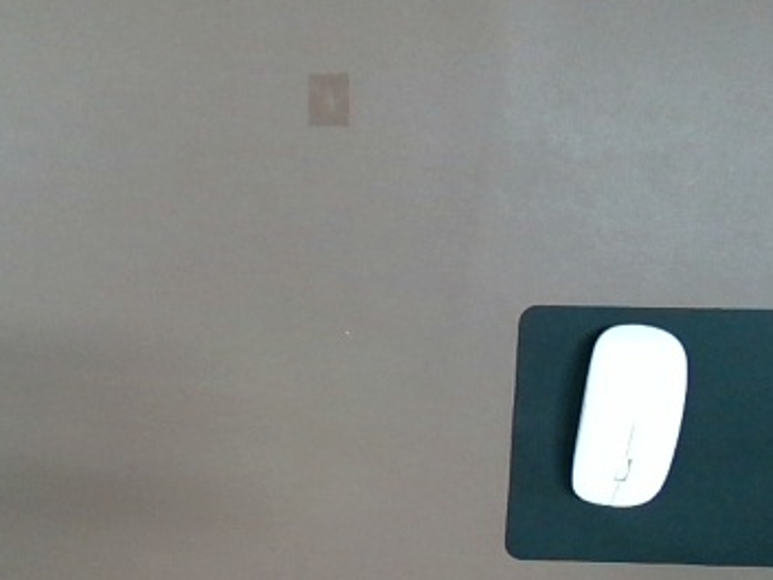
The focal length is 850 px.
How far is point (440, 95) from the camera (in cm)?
49.7
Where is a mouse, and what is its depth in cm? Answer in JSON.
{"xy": [633, 394], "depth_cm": 50.4}
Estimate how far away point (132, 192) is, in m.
0.519
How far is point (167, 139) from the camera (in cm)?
51.2
